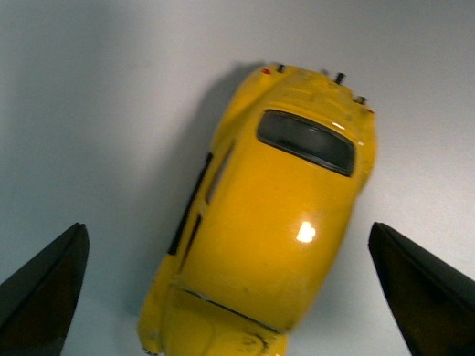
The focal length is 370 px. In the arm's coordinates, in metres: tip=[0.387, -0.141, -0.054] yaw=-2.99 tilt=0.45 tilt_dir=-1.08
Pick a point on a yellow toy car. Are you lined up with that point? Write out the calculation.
Yellow toy car: pixel (252, 251)
Spot straight below the gripper: (222, 226)
Error right in the picture ≈ 0.008 m
Error up in the picture ≈ -0.001 m
Picture right, in the arm's axes = (cos(yaw), sin(yaw)) = (cos(-2.99), sin(-2.99)) = (-0.989, -0.151)
Picture up, in the arm's axes = (-sin(yaw), cos(yaw)) = (0.151, -0.989)
Move = error right × picture right + error up × picture up = 0.008 × (-0.989, -0.151) + (-0.001) × (0.151, -0.989) = (-0.008, 0.000) m
Target = tip + move = (0.387, -0.141) + (-0.008, 0.000) = (0.379, -0.141) m
Length of the move = √((-0.008)² + 0.000²) = 0.008 m
Lined up (within 0.02 m)? 0.008 < 0.02, so yes
